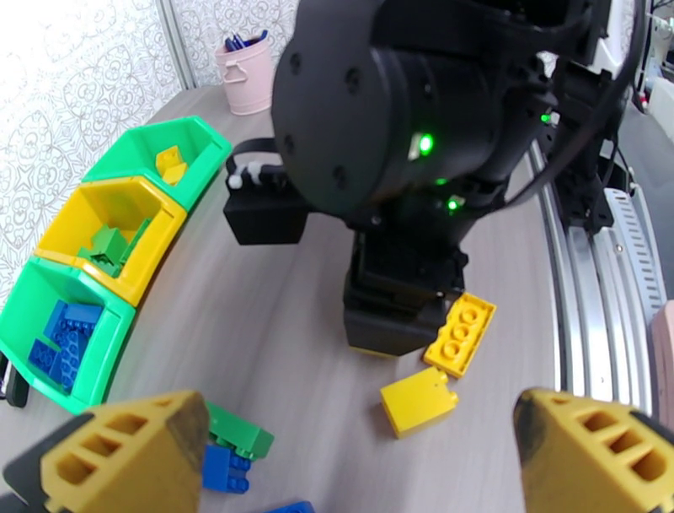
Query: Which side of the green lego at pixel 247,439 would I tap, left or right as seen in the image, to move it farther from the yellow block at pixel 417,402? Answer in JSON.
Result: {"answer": "right"}
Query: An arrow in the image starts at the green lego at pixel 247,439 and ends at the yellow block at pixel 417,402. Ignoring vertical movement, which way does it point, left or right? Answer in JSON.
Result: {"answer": "right"}
